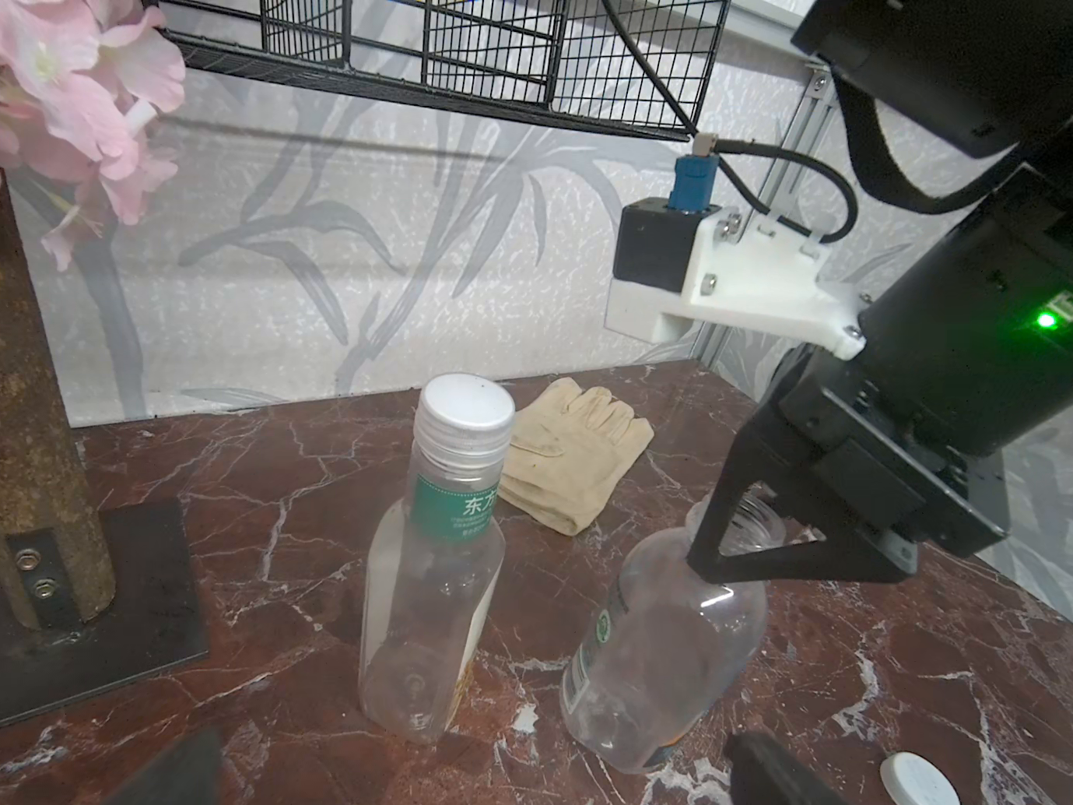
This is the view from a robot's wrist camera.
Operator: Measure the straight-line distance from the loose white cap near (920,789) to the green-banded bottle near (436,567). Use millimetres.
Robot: 356 mm.
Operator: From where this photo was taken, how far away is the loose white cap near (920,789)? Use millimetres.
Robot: 336 mm.
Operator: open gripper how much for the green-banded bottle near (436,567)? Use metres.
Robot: 0.061 m.
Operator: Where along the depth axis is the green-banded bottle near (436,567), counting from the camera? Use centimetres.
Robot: 23.4 cm.
